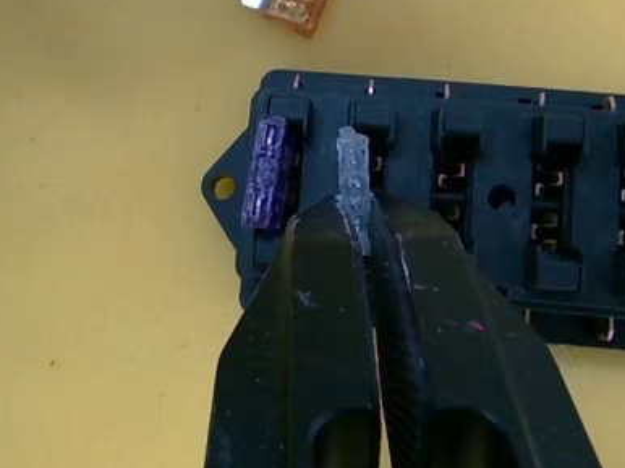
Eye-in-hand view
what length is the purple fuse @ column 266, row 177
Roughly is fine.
The real-world length of the purple fuse @ column 266, row 177 comes to approximately 2 centimetres.
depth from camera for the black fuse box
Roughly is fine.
From the viewpoint of this photo, the black fuse box is 12 centimetres away.
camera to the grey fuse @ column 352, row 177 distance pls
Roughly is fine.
The camera is separated from the grey fuse @ column 352, row 177 by 10 centimetres.
